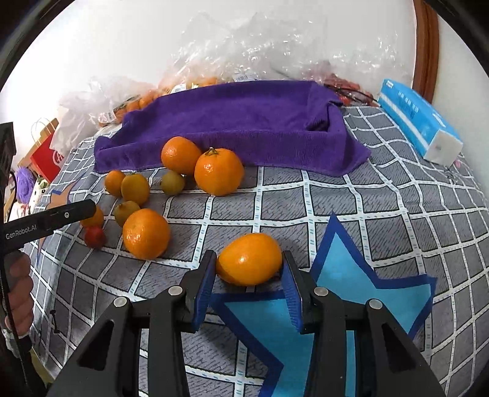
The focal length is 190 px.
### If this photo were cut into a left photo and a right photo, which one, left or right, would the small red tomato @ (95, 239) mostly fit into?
Left.

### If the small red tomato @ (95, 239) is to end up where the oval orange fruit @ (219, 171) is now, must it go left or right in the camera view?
Right.

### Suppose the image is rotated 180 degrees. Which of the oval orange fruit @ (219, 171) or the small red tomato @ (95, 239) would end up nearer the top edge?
The small red tomato.

